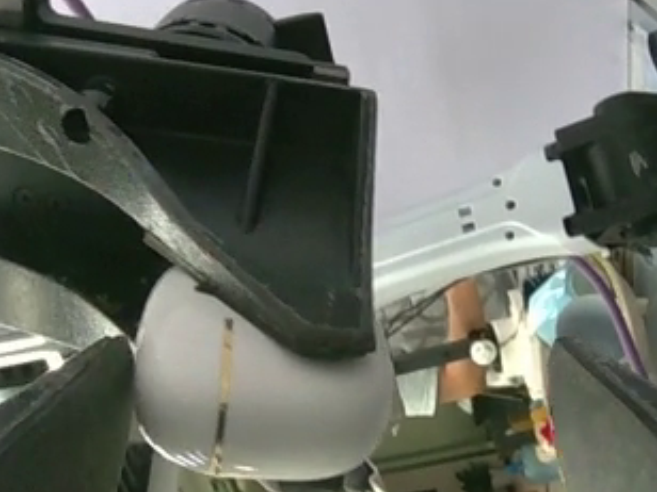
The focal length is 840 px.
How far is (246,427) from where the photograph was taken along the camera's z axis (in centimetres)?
13.7

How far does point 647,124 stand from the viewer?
471mm

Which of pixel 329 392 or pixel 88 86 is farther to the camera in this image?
pixel 88 86

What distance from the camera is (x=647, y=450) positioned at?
0.091 meters

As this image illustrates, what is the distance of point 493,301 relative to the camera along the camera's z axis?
1.459 meters

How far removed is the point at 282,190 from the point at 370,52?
62.0 cm

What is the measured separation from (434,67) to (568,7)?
0.135 meters

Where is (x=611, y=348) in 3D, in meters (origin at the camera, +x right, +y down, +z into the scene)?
(0.291, 0.105, 0.849)

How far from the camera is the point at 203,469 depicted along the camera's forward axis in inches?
5.56

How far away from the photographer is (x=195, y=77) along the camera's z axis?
0.190 metres

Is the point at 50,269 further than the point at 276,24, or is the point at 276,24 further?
the point at 276,24

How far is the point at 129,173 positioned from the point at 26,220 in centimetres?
5.7

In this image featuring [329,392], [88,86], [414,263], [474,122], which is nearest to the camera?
[329,392]

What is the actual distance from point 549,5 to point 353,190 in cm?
64.5

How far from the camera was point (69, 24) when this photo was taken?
20.7cm

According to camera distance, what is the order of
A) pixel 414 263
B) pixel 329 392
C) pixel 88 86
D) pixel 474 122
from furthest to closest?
pixel 474 122, pixel 414 263, pixel 88 86, pixel 329 392

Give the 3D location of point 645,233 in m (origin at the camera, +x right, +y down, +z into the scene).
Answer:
(0.181, -0.007, 0.468)

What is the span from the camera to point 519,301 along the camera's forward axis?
4.764 feet

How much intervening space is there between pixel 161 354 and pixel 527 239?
15.23 inches

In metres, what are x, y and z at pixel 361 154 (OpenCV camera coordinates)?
(0.008, -0.021, 0.187)

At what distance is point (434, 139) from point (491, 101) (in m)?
0.067

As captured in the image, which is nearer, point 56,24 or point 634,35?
point 56,24

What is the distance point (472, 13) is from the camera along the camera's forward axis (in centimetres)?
75.6
